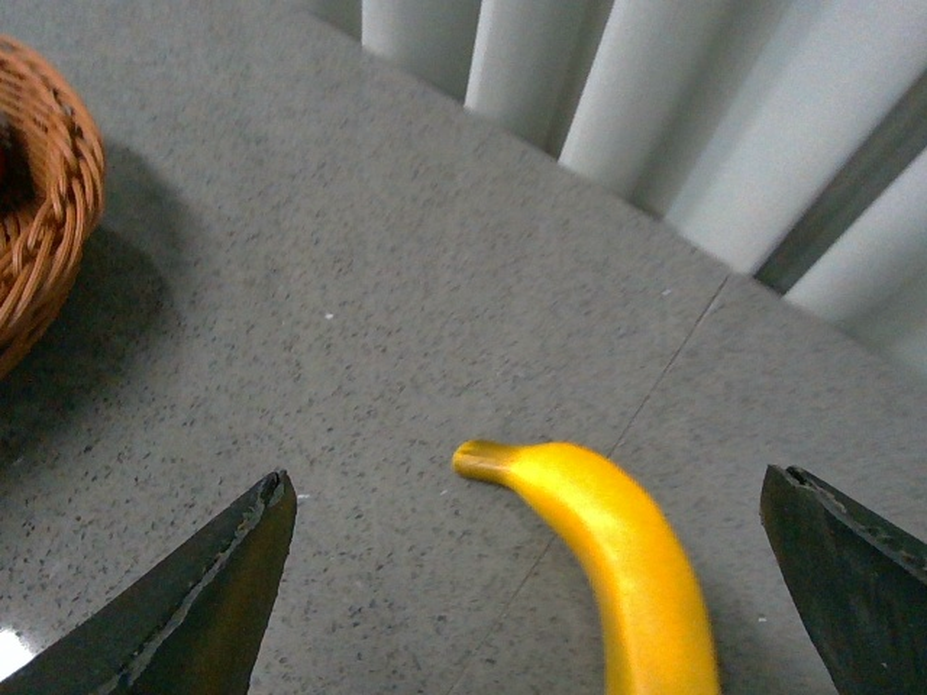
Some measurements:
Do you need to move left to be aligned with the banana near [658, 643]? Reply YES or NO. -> NO
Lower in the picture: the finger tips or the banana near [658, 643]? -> the banana near [658, 643]
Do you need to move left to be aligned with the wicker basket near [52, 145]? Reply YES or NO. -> YES
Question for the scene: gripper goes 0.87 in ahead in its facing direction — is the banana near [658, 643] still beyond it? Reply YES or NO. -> YES
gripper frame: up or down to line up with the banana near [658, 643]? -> down
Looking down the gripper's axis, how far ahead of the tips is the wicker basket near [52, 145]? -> approx. 19.5 cm
